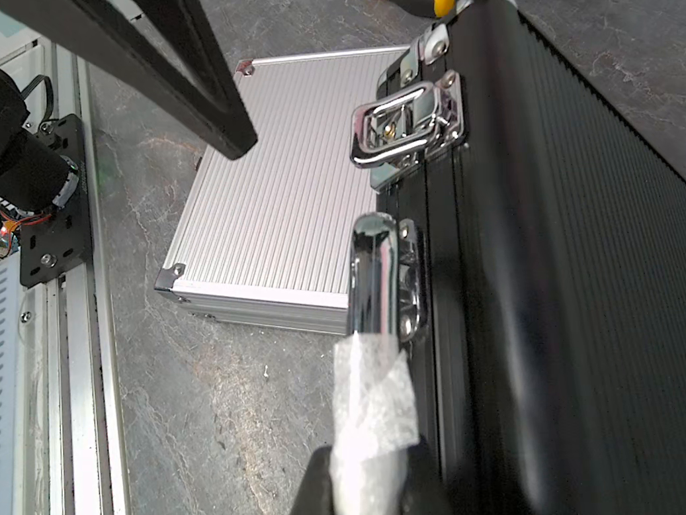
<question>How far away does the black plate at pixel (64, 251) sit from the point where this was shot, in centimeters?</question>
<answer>42.8</answer>
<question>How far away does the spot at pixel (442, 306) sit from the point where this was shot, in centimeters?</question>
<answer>11.8</answer>
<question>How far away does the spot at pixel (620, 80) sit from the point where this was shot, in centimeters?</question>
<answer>34.2</answer>
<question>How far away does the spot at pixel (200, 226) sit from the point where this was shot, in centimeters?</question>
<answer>32.4</answer>
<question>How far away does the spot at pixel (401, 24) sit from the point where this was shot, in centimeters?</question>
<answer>44.0</answer>
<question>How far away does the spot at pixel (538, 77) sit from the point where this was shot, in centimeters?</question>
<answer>13.9</answer>
